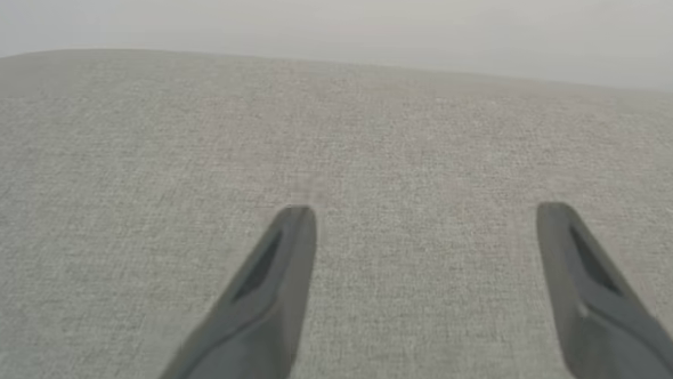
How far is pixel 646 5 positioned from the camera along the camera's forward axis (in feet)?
1.898

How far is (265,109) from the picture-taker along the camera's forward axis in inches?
14.21

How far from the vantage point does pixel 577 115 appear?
35.0 centimetres

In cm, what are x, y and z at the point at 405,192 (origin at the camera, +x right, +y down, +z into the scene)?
(3.6, 0.1, 28.5)

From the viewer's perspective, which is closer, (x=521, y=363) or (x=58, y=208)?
(x=521, y=363)

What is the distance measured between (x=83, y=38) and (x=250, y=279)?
0.698 metres

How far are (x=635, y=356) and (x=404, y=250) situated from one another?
0.185m

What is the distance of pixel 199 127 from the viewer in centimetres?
34.4

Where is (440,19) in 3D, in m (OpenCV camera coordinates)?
(0.120, -0.197, 0.623)

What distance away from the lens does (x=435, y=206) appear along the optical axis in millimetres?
275

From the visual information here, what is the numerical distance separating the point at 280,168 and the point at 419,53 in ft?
1.309

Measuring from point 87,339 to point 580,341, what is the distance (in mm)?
199

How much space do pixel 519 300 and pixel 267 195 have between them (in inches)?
5.21

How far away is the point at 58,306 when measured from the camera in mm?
244

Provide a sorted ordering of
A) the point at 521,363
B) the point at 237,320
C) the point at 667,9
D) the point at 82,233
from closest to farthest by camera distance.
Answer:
the point at 237,320, the point at 521,363, the point at 82,233, the point at 667,9

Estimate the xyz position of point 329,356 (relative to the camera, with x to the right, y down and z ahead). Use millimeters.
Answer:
(-2, 61, 217)

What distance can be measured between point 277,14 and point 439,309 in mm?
499

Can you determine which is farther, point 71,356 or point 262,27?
point 262,27

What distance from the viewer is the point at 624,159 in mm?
306

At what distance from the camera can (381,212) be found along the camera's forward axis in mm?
275

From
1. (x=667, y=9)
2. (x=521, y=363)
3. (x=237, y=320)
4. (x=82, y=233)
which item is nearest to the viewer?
(x=237, y=320)

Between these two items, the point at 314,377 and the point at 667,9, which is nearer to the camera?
the point at 314,377

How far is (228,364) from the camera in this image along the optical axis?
7.9 centimetres
